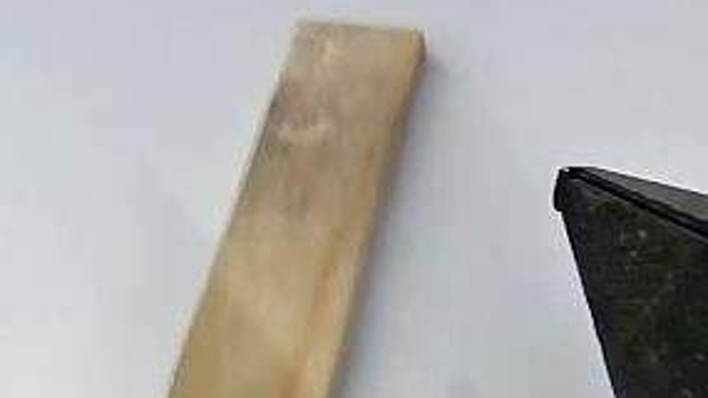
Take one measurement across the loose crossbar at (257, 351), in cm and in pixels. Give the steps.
Actual size ~ 2.6 cm
Edge pixels: (189, 327), (339, 380)
Size in pixels = sqrt((339 - 189)**2 + (380 - 327)**2) = 159 px
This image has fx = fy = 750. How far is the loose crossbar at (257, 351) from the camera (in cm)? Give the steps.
Depth = focal length * actual size / size in pixels = 750 * 2.6 / 159 = 12.3 cm
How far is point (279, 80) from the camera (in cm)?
14.1
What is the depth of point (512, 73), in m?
0.14
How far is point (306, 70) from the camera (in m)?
0.14
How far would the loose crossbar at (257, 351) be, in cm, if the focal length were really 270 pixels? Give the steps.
Depth = focal length * actual size / size in pixels = 270 * 2.6 / 159 = 4.4 cm
